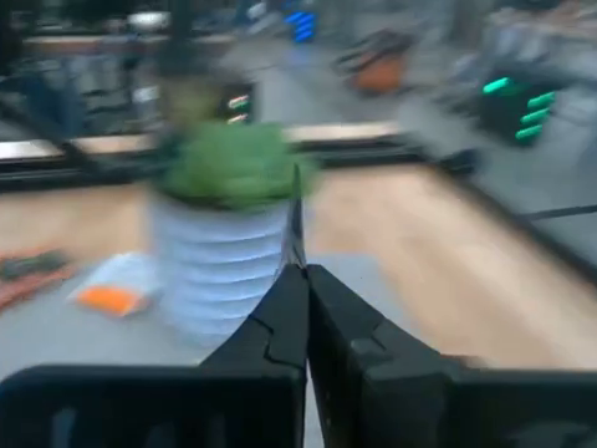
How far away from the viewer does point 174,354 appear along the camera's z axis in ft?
1.033

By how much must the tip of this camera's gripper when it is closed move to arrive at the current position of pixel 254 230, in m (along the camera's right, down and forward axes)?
(-0.030, -0.014, 0.159)

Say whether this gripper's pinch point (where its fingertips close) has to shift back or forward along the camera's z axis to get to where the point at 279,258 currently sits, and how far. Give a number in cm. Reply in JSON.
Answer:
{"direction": "forward", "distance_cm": 18.4}

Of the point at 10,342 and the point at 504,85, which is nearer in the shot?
the point at 10,342

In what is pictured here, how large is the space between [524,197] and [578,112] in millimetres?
1215

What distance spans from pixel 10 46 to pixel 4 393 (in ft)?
0.633

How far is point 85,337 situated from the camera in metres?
0.318

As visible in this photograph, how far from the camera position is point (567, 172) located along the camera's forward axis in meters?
2.920

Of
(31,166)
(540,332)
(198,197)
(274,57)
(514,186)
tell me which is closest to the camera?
(198,197)

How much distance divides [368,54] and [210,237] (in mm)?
4282

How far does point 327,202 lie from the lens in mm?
557

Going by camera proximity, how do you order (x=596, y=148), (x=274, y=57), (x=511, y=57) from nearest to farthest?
(x=596, y=148) < (x=511, y=57) < (x=274, y=57)

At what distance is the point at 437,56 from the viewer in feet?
13.354

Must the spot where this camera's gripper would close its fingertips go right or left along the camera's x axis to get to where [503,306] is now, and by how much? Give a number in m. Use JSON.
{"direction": "right", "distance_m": 0.193}

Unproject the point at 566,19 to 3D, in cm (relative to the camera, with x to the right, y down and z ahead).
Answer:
(203.4, -156.3, 325.9)

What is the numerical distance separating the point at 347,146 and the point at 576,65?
3404mm

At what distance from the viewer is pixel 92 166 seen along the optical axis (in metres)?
0.538

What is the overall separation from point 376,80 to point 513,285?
156.27 inches

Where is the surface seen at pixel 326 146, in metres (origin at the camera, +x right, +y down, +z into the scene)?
(0.045, -0.129, 0.680)

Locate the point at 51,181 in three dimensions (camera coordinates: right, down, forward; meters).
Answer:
(-0.341, -0.059, 0.525)

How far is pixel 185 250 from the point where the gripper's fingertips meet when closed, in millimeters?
183

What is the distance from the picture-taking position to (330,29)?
4.525 metres

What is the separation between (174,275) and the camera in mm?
294

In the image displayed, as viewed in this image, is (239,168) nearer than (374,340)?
No

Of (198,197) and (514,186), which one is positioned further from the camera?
(514,186)

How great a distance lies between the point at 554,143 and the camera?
3.304m

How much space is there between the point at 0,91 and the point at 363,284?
33.7 centimetres
